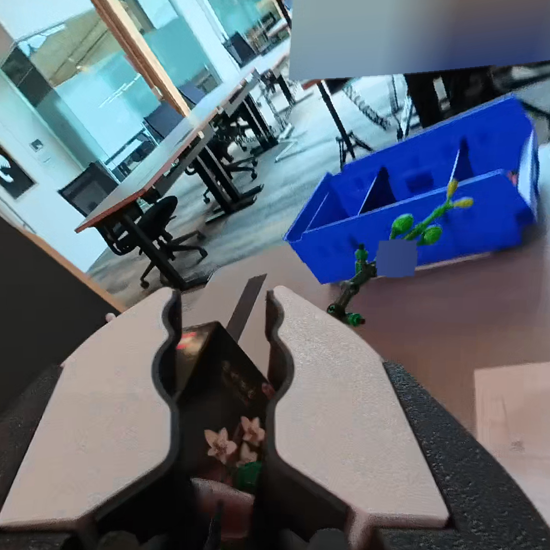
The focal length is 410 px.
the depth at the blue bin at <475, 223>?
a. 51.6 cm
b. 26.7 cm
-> a. 51.6 cm
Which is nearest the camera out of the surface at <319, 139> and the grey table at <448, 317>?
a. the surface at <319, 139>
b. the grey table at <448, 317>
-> b. the grey table at <448, 317>
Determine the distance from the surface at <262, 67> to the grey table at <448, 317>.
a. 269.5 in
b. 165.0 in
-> b. 165.0 in
